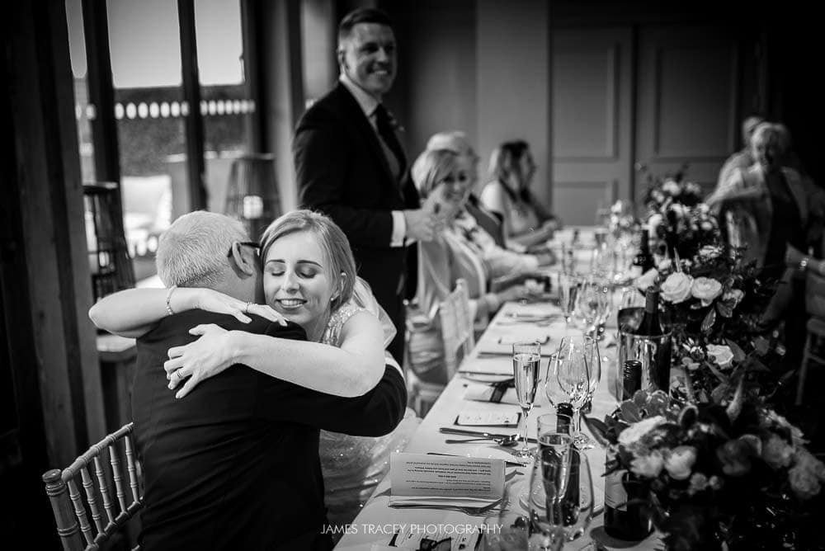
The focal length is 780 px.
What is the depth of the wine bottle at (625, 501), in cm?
129.4
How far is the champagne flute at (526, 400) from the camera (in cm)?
167.7
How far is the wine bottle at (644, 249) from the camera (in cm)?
309.8
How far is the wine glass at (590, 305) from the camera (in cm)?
238.3
